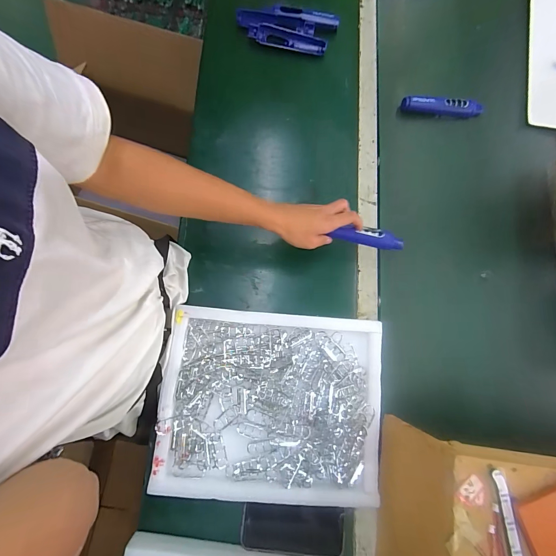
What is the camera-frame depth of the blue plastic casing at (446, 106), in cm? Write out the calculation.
Edge pixels: (400, 103), (482, 110)
Physical size across the line of sight ≈ 17.7 cm
Size in the image = √((482 − 400)² + (110 − 103)²) = 82 px
Focal length ≈ 300 px
Depth = focal length × physical size ÷ size in the image = 300 × 17.7 ÷ 82 = 64.8 cm
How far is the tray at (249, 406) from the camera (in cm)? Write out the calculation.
Edge pixels: (157, 407), (380, 406)
Physical size across the line of sight ≈ 36.9 cm
Size in the image = √((380 − 157)² + (407 − 406)²) = 223 px
Depth = focal length × physical size ÷ size in the image = 300 × 36.9 ÷ 223 = 49.6 cm
